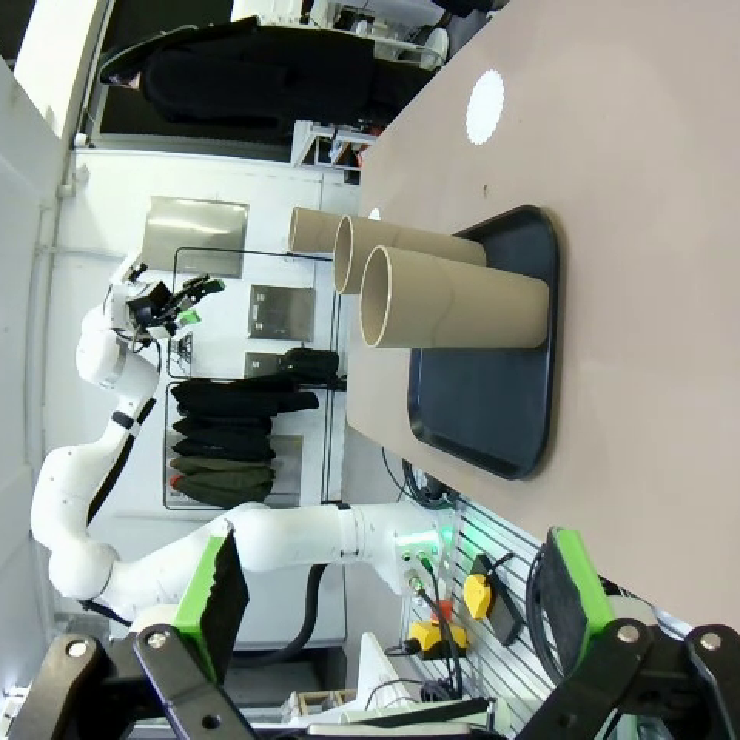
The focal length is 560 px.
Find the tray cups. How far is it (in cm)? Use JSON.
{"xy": [454, 302], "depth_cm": 44.3}
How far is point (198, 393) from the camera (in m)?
3.828
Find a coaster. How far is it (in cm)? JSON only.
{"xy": [487, 104], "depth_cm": 59.9}
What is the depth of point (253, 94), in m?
2.142
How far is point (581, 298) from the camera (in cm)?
44.1
